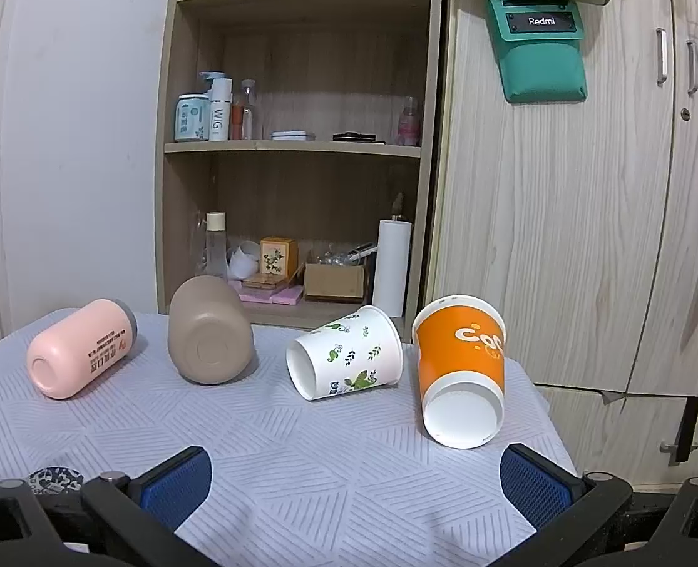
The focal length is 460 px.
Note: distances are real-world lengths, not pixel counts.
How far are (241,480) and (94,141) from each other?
1.261 m

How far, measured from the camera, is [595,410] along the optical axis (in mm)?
749

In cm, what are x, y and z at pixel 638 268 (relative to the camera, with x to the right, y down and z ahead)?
(48.9, -4.0, 68.4)

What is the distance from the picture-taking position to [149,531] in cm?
6.3

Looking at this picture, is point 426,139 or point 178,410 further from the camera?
point 426,139

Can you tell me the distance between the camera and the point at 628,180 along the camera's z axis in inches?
25.74

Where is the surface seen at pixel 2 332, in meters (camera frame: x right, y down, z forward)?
(-1.229, 0.127, 1.318)

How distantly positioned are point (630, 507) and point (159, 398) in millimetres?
368

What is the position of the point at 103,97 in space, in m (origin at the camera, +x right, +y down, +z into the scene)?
(-0.704, -0.564, 1.148)

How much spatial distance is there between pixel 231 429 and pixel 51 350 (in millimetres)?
166

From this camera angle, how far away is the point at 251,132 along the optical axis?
1.008m

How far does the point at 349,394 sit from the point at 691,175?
2.295 feet

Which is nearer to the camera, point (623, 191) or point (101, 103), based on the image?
point (623, 191)

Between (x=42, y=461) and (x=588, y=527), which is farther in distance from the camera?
(x=42, y=461)

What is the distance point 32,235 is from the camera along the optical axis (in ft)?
4.153

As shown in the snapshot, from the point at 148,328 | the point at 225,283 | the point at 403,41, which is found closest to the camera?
the point at 225,283

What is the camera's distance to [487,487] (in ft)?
0.920

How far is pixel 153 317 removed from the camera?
1.810 feet

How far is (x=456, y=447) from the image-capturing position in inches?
12.90

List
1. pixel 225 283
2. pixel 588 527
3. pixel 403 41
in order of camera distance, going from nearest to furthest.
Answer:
pixel 588 527 → pixel 225 283 → pixel 403 41

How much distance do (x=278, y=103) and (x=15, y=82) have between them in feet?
3.159

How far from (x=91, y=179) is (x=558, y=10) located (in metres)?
1.247

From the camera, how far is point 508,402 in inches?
15.92
